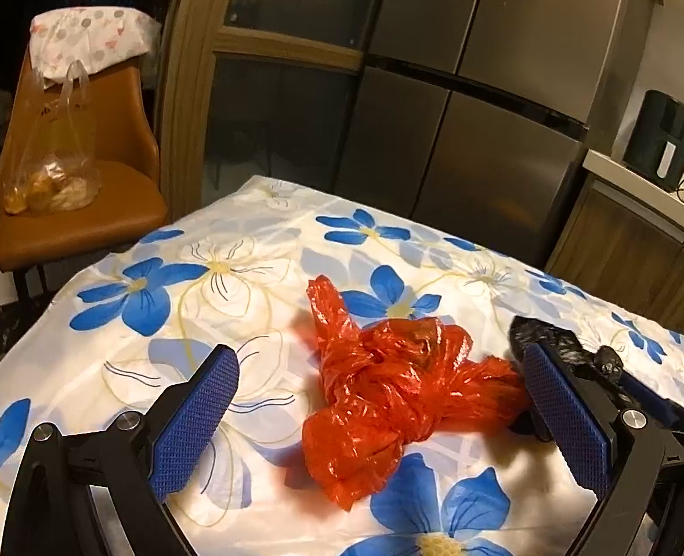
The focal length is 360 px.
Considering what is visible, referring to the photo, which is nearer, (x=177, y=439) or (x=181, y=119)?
(x=177, y=439)

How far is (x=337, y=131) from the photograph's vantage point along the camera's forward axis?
1.177 meters

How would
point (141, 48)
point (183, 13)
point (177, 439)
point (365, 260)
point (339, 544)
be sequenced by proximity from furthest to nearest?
1. point (141, 48)
2. point (183, 13)
3. point (365, 260)
4. point (339, 544)
5. point (177, 439)

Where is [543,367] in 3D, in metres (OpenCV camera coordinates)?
(0.062, 0.029, 0.095)

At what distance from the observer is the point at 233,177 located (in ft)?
3.403

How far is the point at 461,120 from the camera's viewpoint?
31.41 inches

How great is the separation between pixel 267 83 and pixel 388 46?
38.1 cm

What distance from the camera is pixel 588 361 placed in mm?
169

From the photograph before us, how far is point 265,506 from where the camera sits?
12.7cm

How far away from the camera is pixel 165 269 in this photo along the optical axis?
24.4cm

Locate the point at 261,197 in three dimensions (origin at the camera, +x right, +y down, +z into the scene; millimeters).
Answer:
(-97, -94, 404)

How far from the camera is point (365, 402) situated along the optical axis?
138 mm

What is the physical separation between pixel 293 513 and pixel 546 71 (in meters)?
0.869

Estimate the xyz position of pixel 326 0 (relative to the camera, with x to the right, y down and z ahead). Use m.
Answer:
(-0.075, -0.861, 0.861)

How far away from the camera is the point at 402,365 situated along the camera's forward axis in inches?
5.83

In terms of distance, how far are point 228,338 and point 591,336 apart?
12.73 inches

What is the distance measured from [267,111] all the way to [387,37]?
432mm

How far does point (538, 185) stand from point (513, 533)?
30.15 inches

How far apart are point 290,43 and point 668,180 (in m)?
1.232

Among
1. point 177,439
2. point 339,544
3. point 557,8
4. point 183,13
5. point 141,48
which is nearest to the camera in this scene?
point 177,439

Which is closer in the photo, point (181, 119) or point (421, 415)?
point (421, 415)

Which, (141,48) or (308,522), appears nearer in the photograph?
(308,522)

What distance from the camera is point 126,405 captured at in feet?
0.476
